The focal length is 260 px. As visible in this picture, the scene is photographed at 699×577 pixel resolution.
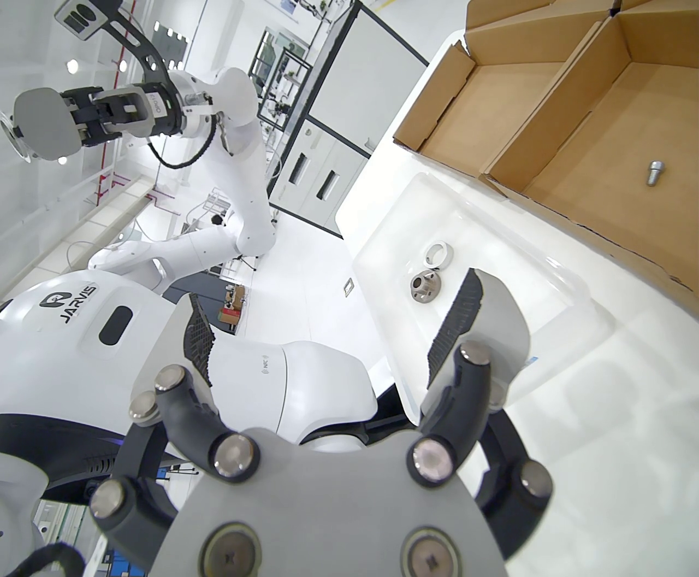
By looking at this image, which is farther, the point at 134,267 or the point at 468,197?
the point at 134,267

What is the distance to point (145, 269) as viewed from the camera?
1.740 feet

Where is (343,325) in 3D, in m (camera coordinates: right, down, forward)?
(0.049, 0.396, 2.079)

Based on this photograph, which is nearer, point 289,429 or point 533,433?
point 533,433

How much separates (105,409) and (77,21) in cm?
41.3

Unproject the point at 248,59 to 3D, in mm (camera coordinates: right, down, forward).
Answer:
(-1689, -4211, 4962)

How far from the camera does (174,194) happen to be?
577.1cm

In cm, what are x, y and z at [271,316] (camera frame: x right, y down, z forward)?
(-91.3, 55.9, 366.0)

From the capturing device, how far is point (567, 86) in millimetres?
272

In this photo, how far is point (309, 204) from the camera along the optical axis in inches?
44.24

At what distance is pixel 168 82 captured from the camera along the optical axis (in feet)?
0.954

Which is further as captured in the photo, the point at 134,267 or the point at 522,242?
the point at 134,267

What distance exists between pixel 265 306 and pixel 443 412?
13.428 feet

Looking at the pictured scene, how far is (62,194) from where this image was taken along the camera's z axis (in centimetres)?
449.4

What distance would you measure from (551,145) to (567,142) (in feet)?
0.068

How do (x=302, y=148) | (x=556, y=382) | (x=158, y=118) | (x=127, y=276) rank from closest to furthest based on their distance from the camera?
(x=556, y=382), (x=158, y=118), (x=127, y=276), (x=302, y=148)

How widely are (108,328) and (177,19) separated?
6683 millimetres

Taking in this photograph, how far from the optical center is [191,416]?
67mm

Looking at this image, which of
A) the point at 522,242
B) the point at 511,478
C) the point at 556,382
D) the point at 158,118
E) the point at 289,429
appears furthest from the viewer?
the point at 289,429

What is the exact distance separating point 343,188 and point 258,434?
44.66 inches

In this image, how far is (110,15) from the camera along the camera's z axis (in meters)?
0.220

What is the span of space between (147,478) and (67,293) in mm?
409

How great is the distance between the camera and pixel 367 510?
49 mm
